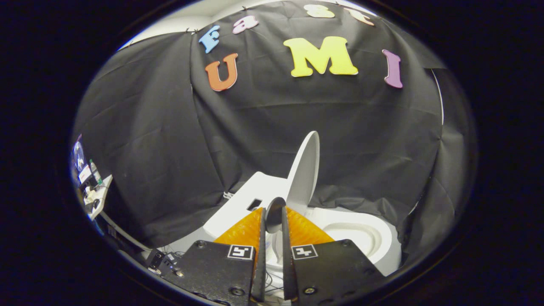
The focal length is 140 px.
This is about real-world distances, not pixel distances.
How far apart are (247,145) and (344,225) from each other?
39.10 inches

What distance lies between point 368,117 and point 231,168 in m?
1.339

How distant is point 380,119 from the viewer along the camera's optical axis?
0.614 metres

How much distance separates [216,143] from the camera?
50.16 inches

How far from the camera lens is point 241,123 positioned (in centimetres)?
107.4

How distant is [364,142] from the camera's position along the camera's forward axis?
739mm

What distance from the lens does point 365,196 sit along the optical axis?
35.73 inches

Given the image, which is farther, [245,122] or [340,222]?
[245,122]

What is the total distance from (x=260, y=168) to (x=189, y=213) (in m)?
0.972

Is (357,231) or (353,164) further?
(353,164)

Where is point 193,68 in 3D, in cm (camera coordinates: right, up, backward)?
(-72.8, 87.7, -78.6)

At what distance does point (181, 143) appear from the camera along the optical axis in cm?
98.4

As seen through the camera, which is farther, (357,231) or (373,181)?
(373,181)

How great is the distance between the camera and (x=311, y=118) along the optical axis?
814 millimetres

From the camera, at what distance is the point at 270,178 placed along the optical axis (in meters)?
0.544

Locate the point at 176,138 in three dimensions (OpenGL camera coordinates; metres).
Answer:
(-0.848, 0.161, -0.934)

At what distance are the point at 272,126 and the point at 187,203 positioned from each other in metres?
1.192

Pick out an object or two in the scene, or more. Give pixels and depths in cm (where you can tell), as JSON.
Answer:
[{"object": "black cloth wall", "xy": [169, 148], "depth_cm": 90.1}, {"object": "toilet lid", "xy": [304, 170]}, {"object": "white toilet bowl", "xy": [361, 238]}]
